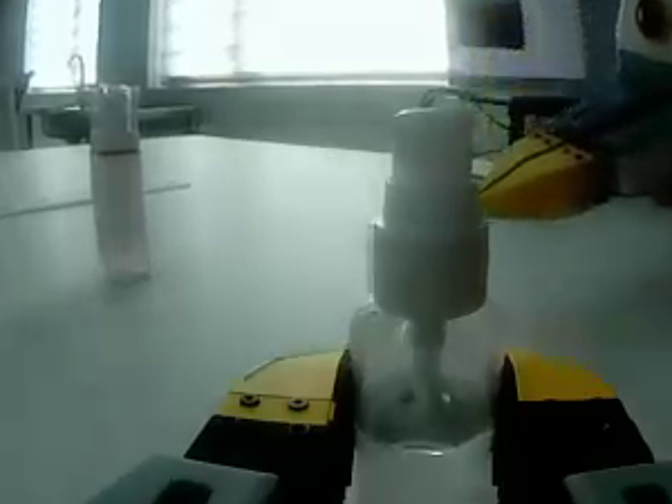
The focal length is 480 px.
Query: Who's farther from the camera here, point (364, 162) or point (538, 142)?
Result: Point (364, 162).
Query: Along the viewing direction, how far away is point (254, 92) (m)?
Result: 1.680 metres.
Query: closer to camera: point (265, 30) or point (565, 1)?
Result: Point (565, 1).
